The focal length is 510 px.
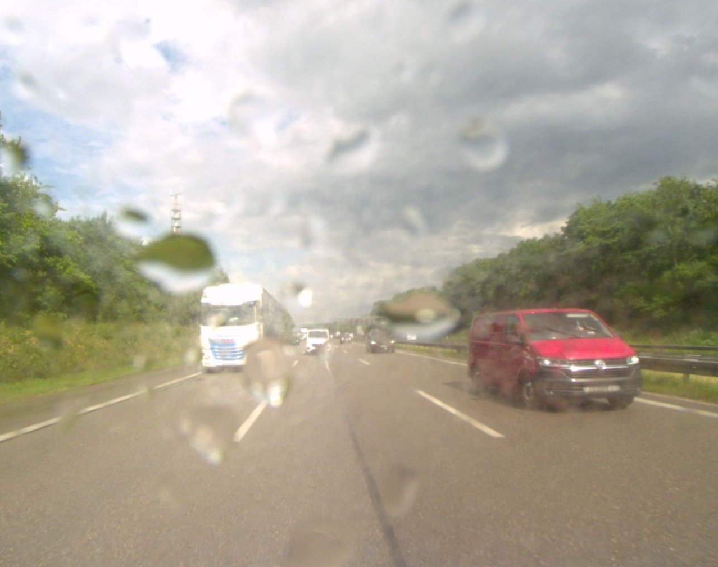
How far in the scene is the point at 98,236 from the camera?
4310 cm

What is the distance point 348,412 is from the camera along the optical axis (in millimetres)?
10593

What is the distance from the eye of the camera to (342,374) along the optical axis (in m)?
19.9

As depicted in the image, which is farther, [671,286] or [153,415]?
[671,286]

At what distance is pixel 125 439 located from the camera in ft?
26.2

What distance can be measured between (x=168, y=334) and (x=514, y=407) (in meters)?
38.1

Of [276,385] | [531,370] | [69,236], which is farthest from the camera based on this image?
[69,236]

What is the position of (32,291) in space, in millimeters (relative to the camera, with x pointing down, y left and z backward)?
(452, 17493, -25936)

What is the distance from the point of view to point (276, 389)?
1505 cm

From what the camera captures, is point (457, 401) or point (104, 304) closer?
point (457, 401)

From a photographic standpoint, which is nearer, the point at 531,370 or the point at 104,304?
the point at 531,370

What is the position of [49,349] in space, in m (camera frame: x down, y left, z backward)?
(2.92, 13.82, -21.34)

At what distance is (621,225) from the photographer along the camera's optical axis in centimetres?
6088

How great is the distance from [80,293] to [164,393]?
78.5 ft

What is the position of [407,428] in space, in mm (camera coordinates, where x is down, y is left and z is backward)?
(2497, -786, -8591)

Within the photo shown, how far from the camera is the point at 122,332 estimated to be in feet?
104

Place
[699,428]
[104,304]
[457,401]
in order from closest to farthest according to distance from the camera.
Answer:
[699,428], [457,401], [104,304]

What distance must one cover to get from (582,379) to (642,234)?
60.1 meters

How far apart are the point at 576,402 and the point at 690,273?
4784 cm

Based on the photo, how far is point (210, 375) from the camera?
21.1m

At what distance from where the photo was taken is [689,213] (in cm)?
6302

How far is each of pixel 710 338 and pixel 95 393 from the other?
45.8 metres

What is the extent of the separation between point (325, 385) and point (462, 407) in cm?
615
